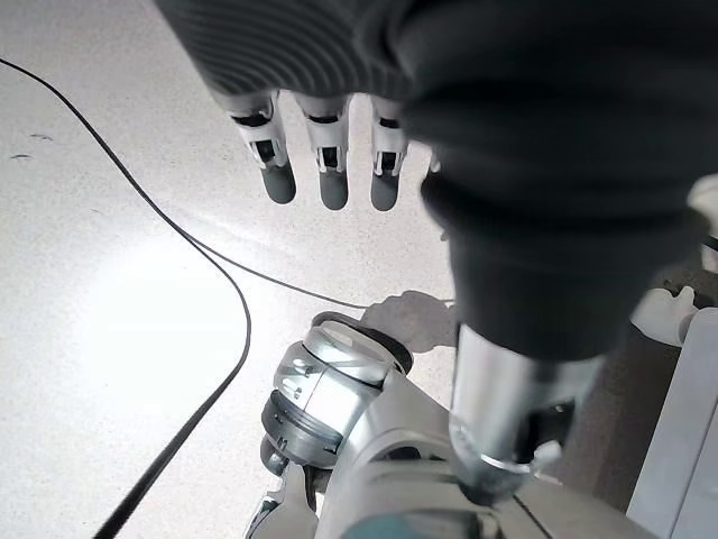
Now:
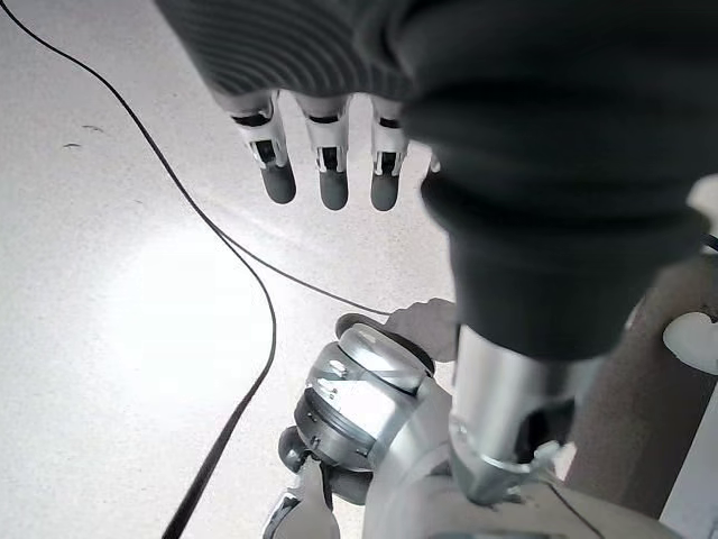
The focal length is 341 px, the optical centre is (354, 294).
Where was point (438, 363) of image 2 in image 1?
[414, 355]
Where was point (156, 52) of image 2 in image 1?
[104, 54]
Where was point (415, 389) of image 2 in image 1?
[381, 382]
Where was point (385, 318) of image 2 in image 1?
[361, 313]
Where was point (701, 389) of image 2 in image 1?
[667, 362]
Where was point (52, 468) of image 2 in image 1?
[25, 493]
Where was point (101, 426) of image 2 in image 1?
[74, 446]
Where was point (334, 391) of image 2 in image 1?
[299, 390]
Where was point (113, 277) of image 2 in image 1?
[75, 291]
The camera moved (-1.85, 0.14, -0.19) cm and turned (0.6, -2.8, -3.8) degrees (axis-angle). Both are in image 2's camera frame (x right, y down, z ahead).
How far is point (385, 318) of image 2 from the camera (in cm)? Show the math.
In image 1: (361, 313)
Lens distortion: small
With the camera's turn undone = (361, 313) rotated by (-0.6, 2.8, 3.8) degrees = (376, 318)
Shift in x = 376 - 385 = -9 px, too small to triangulate
Estimated depth: about 65.7 cm
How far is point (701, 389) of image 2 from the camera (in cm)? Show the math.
In image 1: (667, 362)
Lens distortion: small
With the camera's turn undone = (667, 362) rotated by (-0.6, 2.8, 3.8) degrees = (694, 391)
Shift in x = 694 - 701 = -7 px, too small to triangulate
Estimated depth: about 66.3 cm
